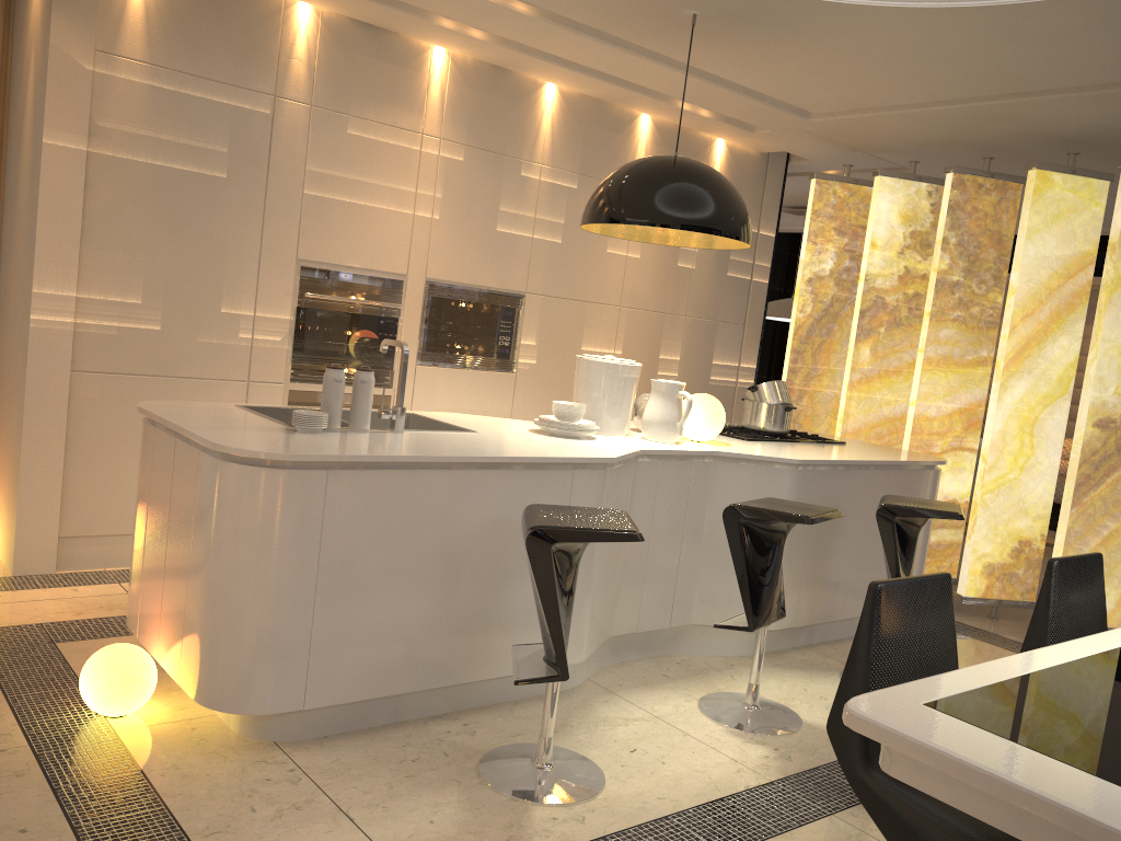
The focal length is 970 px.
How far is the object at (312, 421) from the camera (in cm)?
308.3
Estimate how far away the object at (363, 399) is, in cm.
322.1
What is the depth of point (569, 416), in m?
3.861
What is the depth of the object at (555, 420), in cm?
388.9
